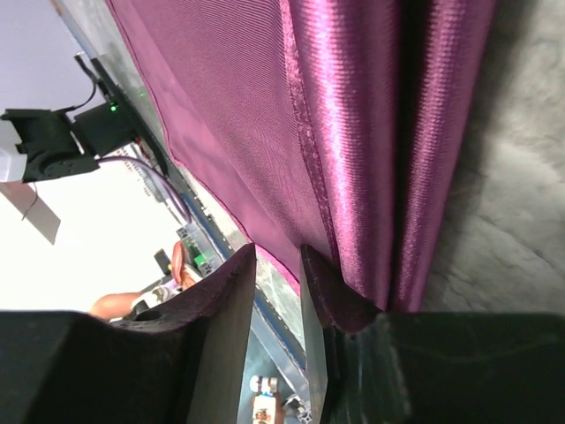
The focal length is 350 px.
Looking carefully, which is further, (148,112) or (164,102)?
(148,112)

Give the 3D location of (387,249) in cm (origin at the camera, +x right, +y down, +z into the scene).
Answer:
(2.2, 0.9, 7.9)

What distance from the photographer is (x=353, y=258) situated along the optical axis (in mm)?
84

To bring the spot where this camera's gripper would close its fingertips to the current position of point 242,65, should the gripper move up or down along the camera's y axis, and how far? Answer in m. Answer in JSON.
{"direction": "up", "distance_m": 0.061}

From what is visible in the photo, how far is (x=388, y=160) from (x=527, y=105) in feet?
0.07

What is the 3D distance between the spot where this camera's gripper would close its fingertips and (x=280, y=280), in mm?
101

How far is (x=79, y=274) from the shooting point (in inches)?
86.42

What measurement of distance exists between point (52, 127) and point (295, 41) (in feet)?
1.55

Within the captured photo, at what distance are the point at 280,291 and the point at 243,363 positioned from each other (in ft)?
0.49

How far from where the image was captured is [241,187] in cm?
18.9

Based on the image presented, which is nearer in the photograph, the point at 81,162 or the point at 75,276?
the point at 81,162

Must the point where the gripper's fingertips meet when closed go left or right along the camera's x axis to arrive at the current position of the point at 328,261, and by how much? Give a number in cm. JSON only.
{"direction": "right", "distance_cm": 1.9}

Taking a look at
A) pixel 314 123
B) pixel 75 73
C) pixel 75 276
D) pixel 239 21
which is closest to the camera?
pixel 314 123

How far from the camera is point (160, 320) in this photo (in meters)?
0.07

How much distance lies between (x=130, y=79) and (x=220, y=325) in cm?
33.0

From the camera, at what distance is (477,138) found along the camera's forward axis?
0.06 metres

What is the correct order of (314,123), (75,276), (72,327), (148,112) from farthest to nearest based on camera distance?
(75,276) > (148,112) > (314,123) > (72,327)

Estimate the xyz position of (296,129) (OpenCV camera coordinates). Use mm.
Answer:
(2, -22, 94)

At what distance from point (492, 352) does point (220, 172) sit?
193mm

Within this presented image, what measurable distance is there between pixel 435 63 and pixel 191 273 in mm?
1065

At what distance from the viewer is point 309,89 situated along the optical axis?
0.06 metres

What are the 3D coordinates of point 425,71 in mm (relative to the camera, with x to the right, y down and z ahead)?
(19, -19, 48)

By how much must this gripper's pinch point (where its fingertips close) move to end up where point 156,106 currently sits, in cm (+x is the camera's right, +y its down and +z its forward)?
(-9.5, -9.7, 11.3)

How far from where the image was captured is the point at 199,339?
64 mm

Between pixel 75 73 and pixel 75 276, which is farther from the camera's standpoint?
pixel 75 276

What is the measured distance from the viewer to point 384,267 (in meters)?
0.08

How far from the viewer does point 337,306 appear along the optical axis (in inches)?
3.26
